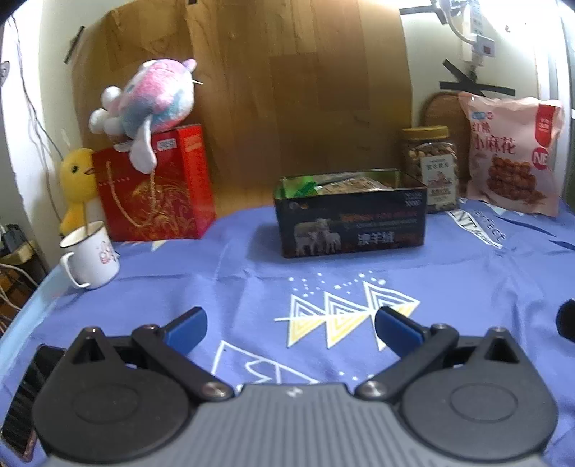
Let me know the depth of the spot at x=346, y=152. Answer in inches. Just the number.
19.6

Quick one: depth of the spot at x=387, y=249 in inches? Just the number.
13.8

Tell me if the spot at x=433, y=235 is nearer to the camera than 32 inches. Write 1 for yes and 0 for no.
1

Compute the depth of the spot at x=161, y=119 in camera coordinates. Answer in inches. Just the number.
13.9

How far off is the spot at x=483, y=87 from whoever took this picture in inches? Just the number.
15.8

farther from camera: the spot at x=244, y=304 than the spot at x=129, y=276? Write 1 for yes and 0 for no.
0

